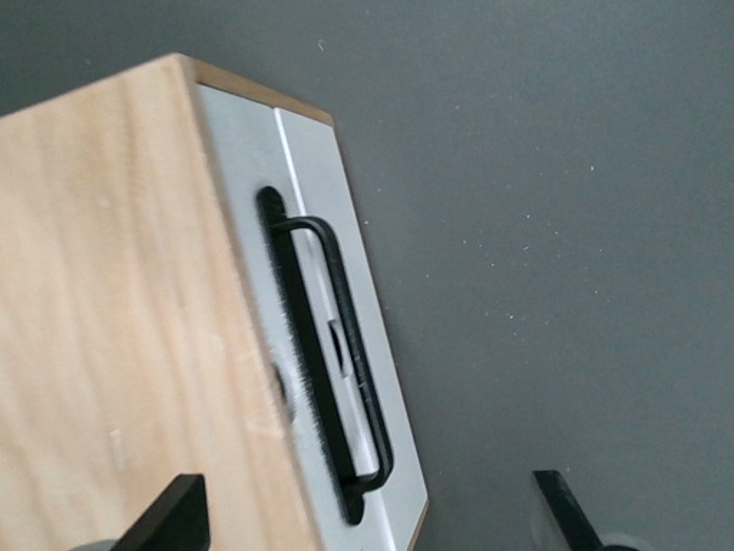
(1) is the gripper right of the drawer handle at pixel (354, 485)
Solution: Yep.
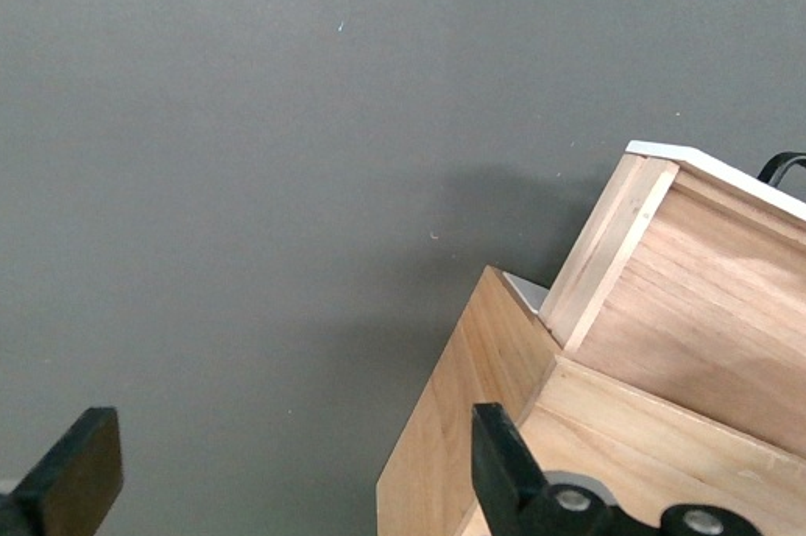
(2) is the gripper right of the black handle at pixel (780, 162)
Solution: Nope.
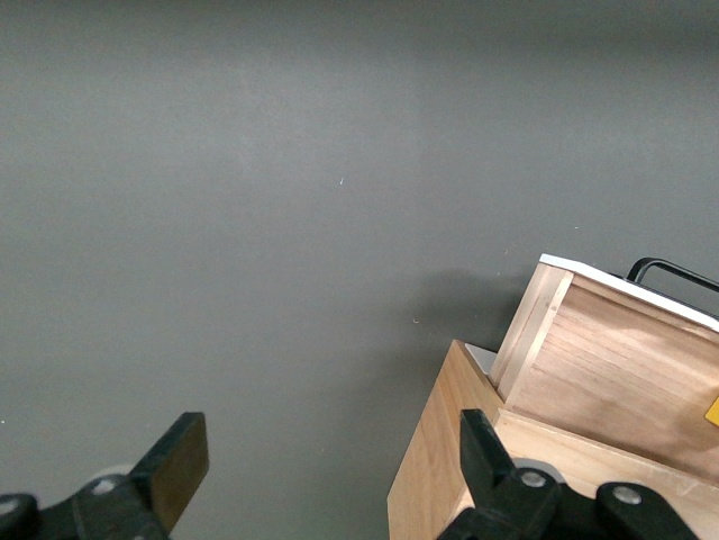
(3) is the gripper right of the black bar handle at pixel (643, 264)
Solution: Nope.
